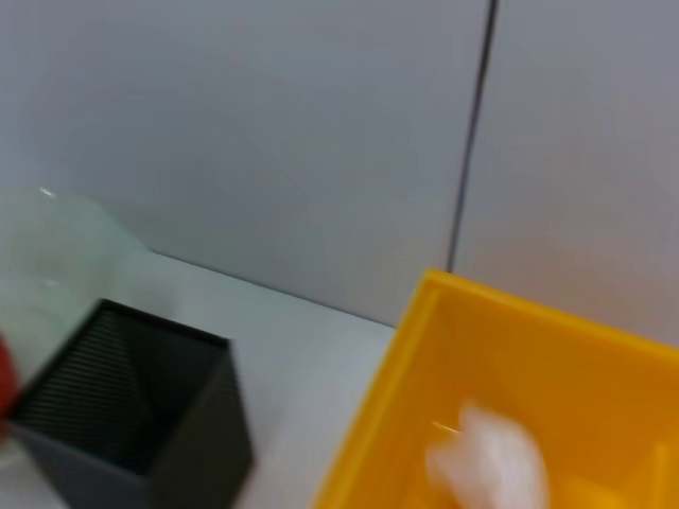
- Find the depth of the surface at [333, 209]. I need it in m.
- around 0.368 metres
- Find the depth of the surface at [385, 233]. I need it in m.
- around 0.366 metres
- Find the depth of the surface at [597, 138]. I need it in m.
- around 0.276 metres
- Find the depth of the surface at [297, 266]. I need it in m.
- around 0.419 metres
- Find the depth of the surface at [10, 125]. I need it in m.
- around 0.443 metres
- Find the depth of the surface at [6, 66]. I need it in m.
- around 0.401 metres
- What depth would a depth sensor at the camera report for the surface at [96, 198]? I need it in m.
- around 0.459 metres
